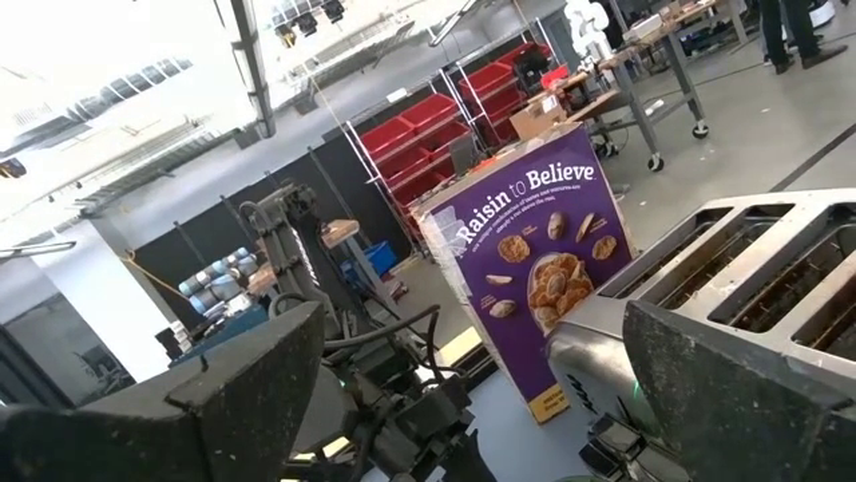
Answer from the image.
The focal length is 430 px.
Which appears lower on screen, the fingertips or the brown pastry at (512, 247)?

the fingertips

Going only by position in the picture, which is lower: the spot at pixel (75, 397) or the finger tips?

the spot at pixel (75, 397)

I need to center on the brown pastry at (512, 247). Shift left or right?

right

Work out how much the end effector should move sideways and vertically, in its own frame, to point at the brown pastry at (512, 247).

right 3.0 inches, down 4.3 inches

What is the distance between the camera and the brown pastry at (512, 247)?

18.1 inches

